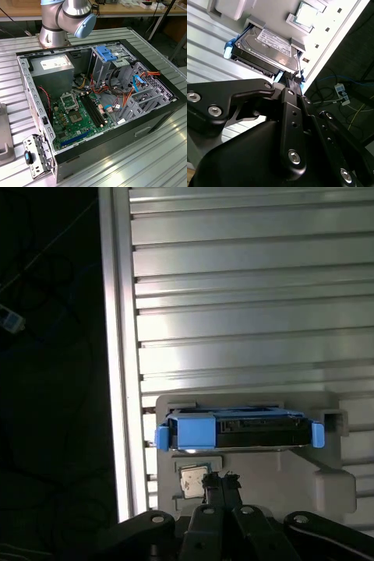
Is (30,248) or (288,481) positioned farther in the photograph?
(30,248)

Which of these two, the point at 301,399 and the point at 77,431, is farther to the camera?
the point at 77,431

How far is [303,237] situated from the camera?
1.219 ft

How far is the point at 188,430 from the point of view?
208 mm

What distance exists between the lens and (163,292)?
0.373m

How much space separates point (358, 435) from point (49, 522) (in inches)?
46.15

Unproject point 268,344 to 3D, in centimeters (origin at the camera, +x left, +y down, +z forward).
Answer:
(-9.8, -3.5, 36.6)

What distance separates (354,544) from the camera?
9.0cm

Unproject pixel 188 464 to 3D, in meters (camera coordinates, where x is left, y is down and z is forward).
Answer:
(-0.002, 0.101, 0.345)

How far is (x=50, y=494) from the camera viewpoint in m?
1.153

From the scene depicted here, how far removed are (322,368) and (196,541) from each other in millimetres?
323

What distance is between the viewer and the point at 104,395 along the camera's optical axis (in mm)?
1167

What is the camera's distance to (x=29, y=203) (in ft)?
3.975

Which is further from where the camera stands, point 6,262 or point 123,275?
point 6,262

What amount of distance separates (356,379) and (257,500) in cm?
18.7

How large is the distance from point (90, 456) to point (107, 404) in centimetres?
20.3

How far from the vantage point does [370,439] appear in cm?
35.7

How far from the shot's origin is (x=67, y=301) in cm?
118.8

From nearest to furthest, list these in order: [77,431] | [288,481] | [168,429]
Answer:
[168,429] → [288,481] → [77,431]

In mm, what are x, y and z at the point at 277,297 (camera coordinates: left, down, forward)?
(-110, -93, 369)

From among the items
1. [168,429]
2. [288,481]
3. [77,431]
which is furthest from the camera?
[77,431]

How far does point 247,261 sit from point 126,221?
15.5 centimetres

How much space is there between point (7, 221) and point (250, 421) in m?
1.382
